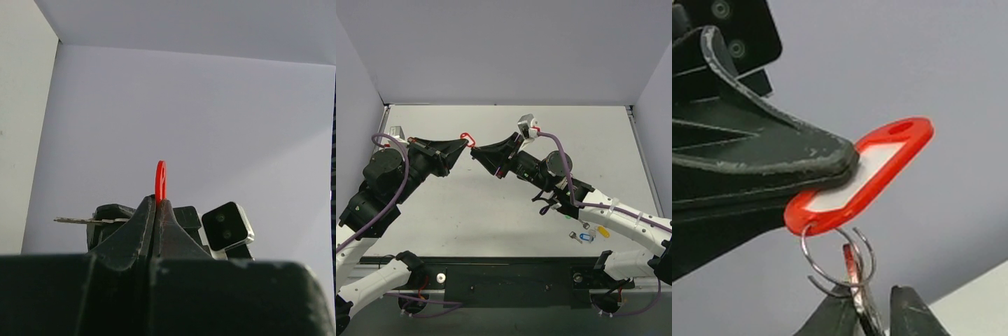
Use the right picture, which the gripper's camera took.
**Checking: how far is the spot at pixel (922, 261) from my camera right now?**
Around 758mm

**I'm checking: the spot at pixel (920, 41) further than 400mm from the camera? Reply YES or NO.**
YES

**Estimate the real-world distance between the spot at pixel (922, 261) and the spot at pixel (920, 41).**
Around 276mm

